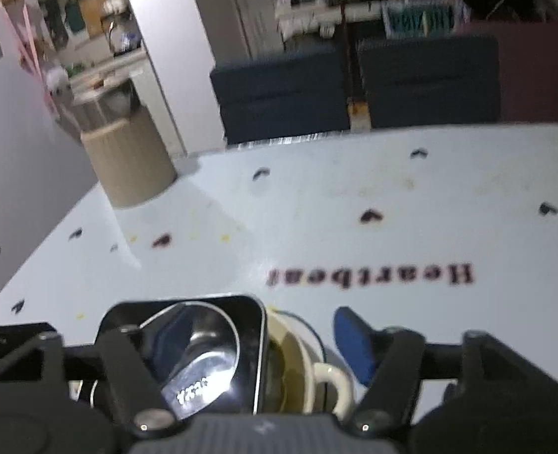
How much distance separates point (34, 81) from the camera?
0.950 m

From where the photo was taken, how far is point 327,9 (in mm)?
1775

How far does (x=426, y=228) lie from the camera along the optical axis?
39.7 centimetres

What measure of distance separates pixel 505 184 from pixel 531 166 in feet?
0.234

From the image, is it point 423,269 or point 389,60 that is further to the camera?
point 389,60

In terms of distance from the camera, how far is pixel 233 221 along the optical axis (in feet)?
1.652

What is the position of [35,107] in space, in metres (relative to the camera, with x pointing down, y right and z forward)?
(-0.393, -0.793, 0.968)

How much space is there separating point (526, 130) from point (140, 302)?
0.626m

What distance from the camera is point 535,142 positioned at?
1.577 ft

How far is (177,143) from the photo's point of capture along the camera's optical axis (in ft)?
8.205

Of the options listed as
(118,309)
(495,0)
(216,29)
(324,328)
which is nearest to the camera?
(118,309)

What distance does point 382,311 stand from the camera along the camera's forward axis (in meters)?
0.325

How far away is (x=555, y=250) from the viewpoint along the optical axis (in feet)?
1.029

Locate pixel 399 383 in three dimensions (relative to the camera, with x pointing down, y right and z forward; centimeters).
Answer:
(2.9, 2.3, 6.2)

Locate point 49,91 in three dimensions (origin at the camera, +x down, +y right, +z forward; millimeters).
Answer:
(-449, -751, 987)

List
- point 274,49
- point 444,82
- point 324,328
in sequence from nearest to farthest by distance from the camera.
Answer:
point 324,328, point 444,82, point 274,49

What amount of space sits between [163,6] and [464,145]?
201.9 centimetres

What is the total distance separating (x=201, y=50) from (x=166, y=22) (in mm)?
287

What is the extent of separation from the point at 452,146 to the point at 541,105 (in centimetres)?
152.7

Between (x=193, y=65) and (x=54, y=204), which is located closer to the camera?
(x=54, y=204)

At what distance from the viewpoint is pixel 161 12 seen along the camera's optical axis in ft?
6.118

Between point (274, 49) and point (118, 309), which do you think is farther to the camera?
point (274, 49)

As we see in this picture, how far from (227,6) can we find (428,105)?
1825 mm
